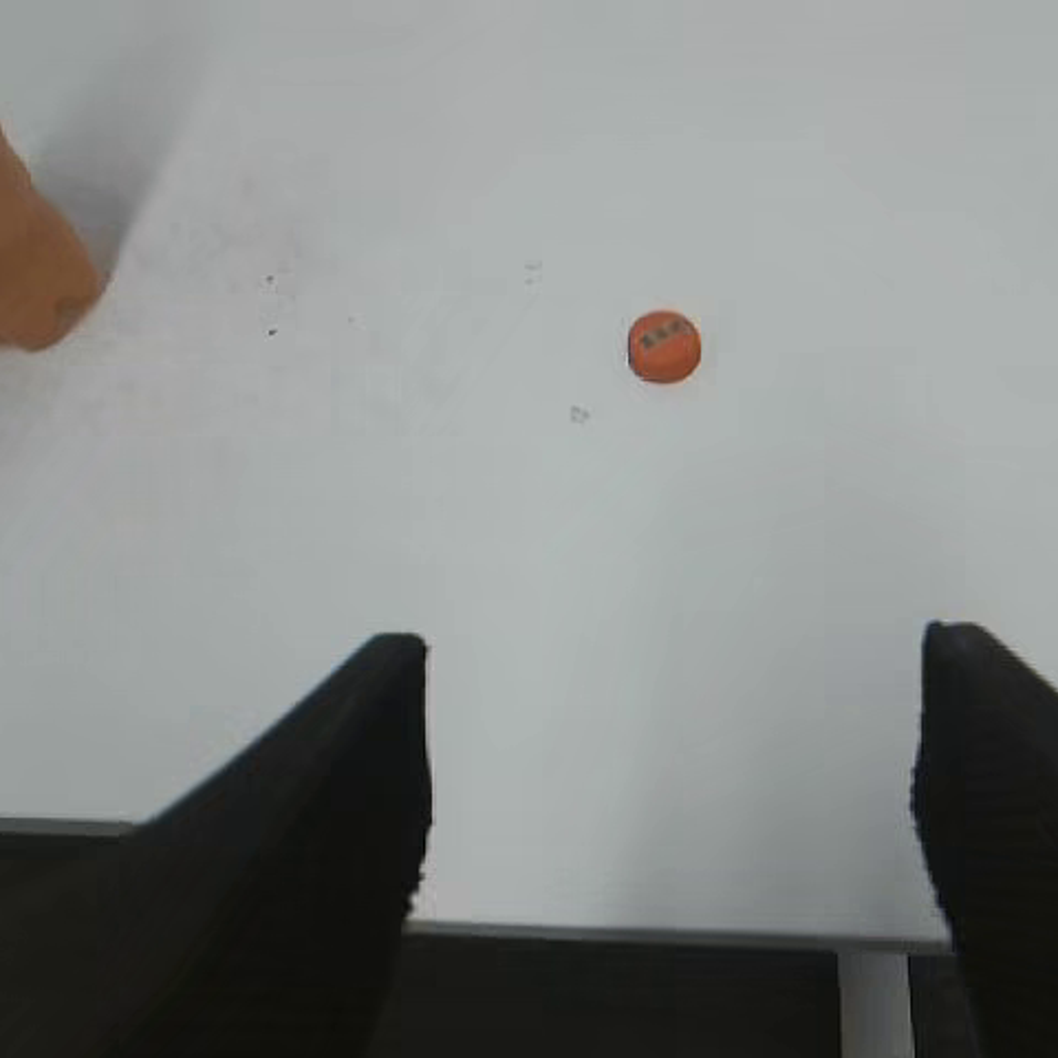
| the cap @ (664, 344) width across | 1 inch. |
